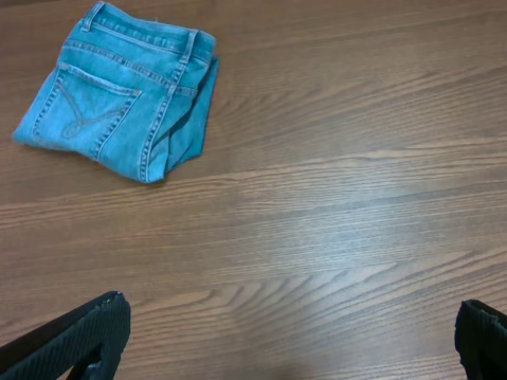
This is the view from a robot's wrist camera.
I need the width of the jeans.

0.230 m

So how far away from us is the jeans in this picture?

0.475 m

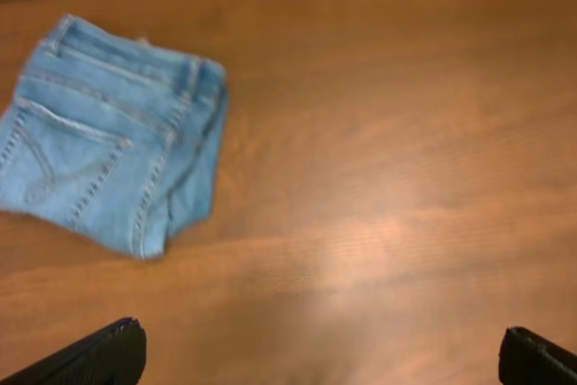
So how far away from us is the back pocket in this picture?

0.409 m

